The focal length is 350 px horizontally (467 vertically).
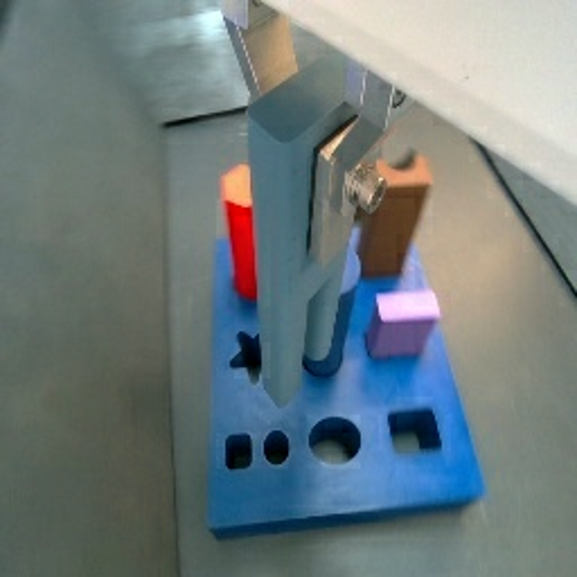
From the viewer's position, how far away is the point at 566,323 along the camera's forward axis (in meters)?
0.415

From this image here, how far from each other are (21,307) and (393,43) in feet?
1.069

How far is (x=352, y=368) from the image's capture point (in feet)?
1.105

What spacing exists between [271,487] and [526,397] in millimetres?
285

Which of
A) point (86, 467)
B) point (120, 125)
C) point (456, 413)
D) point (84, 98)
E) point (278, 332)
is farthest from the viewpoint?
point (120, 125)

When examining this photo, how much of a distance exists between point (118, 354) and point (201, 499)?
5.17 inches

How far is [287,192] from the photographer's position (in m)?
0.128

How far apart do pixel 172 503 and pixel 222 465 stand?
6.7 centimetres

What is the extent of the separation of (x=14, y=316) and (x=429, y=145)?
56.5cm

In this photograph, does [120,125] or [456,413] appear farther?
[120,125]

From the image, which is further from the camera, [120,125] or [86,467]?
[120,125]

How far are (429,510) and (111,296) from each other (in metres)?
0.347

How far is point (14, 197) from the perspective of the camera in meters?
0.326

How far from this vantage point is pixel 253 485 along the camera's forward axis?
11.42 inches

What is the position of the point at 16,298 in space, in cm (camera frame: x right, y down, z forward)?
(-22.0, 0.5, 29.1)

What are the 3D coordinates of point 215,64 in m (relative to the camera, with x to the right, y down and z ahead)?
(-0.110, -0.279, 0.577)

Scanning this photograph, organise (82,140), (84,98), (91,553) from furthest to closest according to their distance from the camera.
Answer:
(84,98) > (82,140) > (91,553)

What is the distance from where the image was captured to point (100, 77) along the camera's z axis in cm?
49.8

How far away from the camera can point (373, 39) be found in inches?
3.03

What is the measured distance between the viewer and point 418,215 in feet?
1.079

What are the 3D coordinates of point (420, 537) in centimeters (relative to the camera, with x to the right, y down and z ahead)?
(12.5, 16.7, 31.6)

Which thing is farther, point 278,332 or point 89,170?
point 89,170

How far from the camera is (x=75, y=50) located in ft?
1.571
